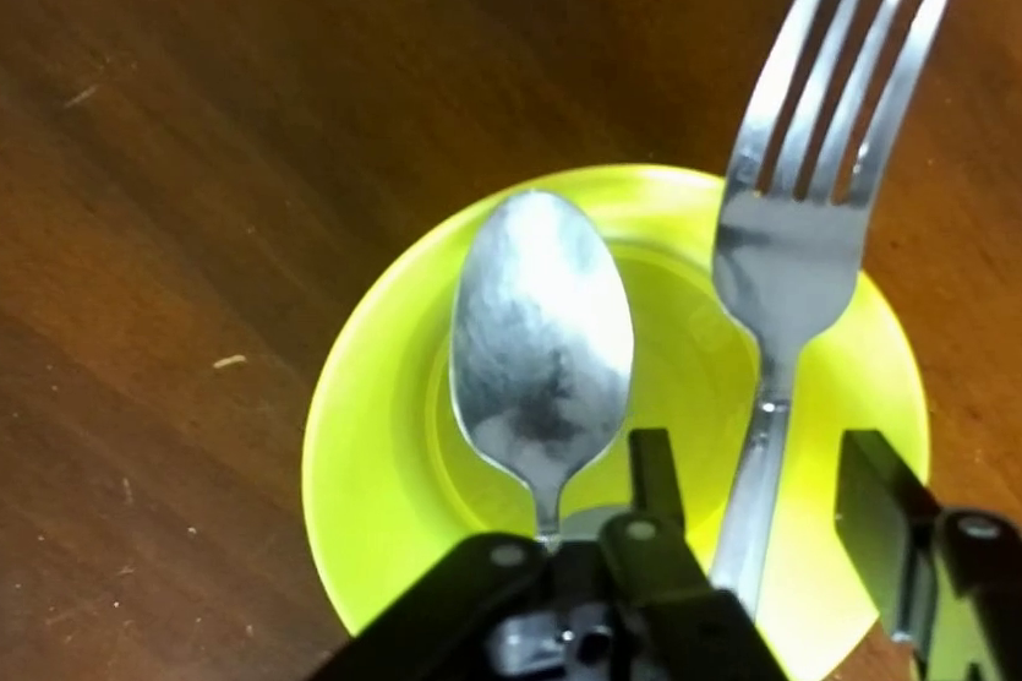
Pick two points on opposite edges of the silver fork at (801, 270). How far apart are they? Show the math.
Real span ≈ 2.6 cm
Opposite edges: (715, 244), (854, 287)
Apparent span = √((854 − 715)² + (287 − 244)²) = 145 px
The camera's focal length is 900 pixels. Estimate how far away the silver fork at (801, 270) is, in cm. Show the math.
Distance = focal length × real span / apparent span = 900 × 2.6 / 145 = 16.1 cm
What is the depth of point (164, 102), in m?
0.19
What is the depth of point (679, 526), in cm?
13.2
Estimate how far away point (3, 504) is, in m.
0.21
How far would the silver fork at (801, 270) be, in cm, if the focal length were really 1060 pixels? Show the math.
Distance = focal length × real span / apparent span = 1060 × 2.6 / 145 = 19.0 cm
